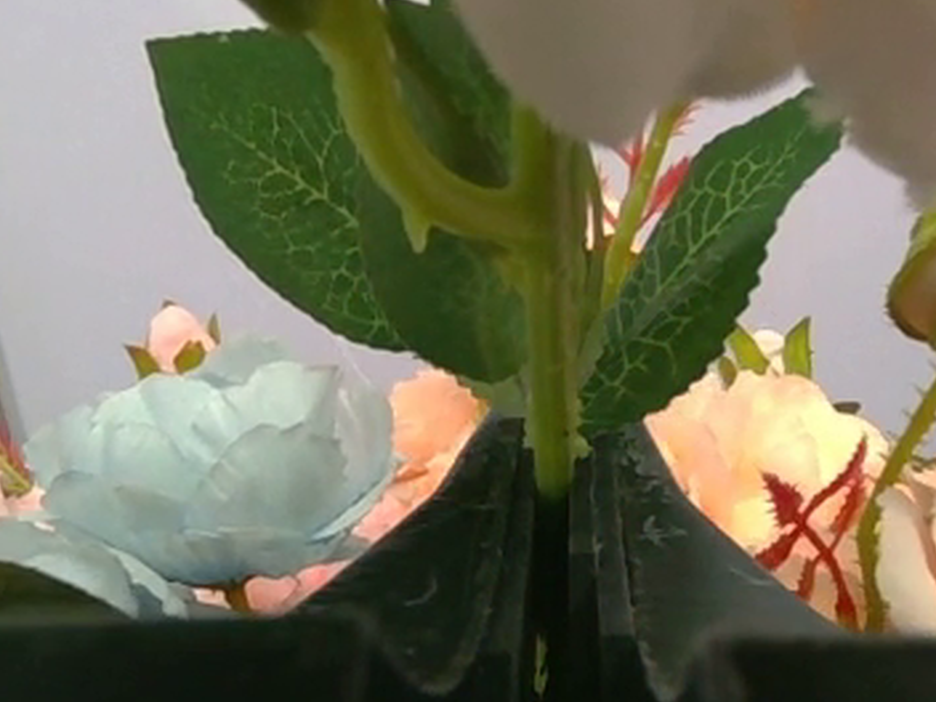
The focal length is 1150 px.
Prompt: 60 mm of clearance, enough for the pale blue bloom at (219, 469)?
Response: Yes

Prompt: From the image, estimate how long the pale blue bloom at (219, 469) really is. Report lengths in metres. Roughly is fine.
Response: 0.05

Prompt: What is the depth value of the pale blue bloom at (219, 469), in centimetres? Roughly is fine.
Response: 17

